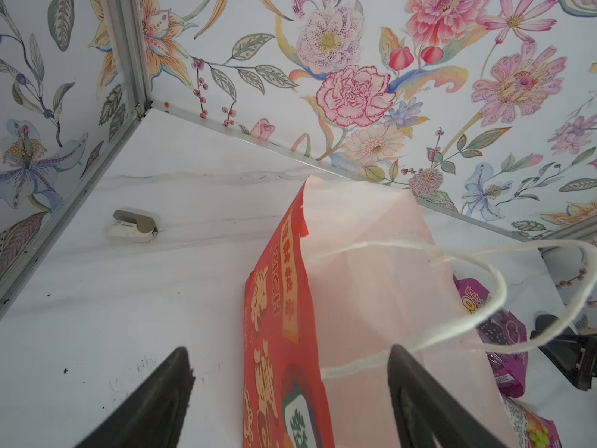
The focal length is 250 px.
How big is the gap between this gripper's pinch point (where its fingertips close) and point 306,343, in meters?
0.062

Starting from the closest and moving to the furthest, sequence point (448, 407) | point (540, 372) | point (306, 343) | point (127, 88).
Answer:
point (448, 407), point (306, 343), point (127, 88), point (540, 372)

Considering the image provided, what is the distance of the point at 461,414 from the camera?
0.218 ft

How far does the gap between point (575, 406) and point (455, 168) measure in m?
0.524

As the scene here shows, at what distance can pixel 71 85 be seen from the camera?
37.4 centimetres

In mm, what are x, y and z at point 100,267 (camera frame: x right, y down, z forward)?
(-290, 59, 360)

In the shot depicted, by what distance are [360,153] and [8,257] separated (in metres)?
0.678

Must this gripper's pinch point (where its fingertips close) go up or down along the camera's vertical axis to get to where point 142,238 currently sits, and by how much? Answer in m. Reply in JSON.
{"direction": "up", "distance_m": 0.028}

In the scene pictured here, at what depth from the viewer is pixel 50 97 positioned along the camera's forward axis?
13.64 inches

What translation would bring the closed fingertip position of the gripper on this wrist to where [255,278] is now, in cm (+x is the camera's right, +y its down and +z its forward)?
(-5.1, 1.4, 21.0)

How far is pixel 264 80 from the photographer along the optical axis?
509mm

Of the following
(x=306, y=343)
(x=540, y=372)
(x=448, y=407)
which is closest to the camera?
(x=448, y=407)

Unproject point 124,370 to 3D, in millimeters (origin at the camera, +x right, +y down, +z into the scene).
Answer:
(-223, 175, 317)

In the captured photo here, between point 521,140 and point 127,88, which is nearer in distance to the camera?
point 127,88

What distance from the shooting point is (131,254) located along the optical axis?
15.07 inches

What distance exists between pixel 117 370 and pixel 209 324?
118 mm

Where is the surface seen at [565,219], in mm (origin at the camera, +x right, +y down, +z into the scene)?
(770, -13, 752)

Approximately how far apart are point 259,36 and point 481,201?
0.708 m

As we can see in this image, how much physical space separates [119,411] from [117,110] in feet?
2.021

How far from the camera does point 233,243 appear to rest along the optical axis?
0.446 meters

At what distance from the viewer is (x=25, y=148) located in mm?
334

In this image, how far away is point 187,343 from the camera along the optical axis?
1.161ft

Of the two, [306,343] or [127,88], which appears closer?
[306,343]

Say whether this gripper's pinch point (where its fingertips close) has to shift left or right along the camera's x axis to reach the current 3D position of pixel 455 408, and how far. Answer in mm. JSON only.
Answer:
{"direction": "right", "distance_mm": 44}

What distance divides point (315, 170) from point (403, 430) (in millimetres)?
550

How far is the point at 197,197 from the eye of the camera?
0.467m
